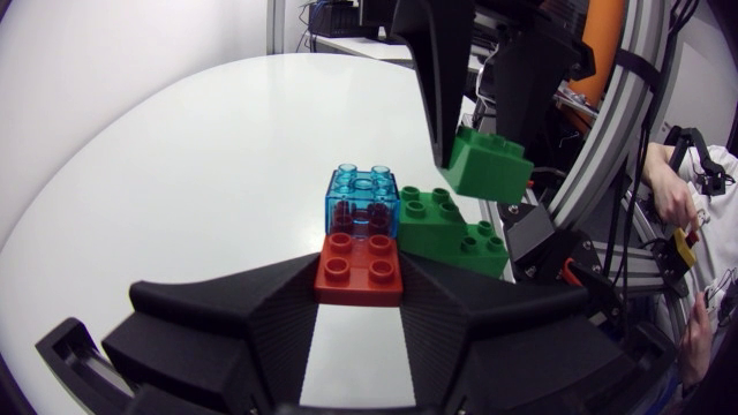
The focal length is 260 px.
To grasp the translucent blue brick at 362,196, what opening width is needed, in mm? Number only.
31
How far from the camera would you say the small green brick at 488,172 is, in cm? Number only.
8.8
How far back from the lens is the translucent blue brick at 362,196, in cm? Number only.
11.1
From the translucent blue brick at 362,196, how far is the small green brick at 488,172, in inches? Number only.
2.1
